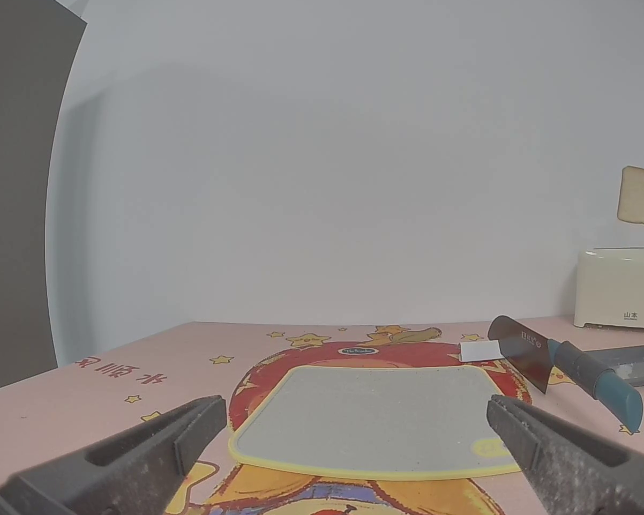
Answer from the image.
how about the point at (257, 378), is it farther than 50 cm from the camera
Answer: no
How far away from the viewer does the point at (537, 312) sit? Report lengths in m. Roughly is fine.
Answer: 0.53 m
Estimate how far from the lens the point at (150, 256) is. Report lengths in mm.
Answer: 706 mm
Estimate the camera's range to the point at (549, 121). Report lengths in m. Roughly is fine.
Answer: 0.52 m
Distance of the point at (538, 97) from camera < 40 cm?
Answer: no
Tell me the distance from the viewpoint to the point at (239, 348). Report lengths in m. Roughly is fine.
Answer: 0.47 m
